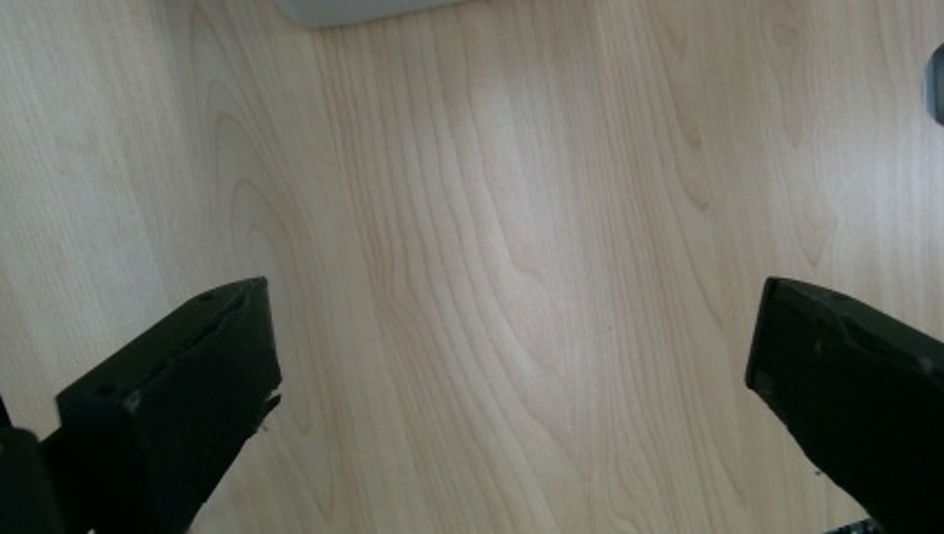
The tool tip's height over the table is 128 mm.
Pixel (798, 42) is 0 mm above the table.
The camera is 236 mm above the table.
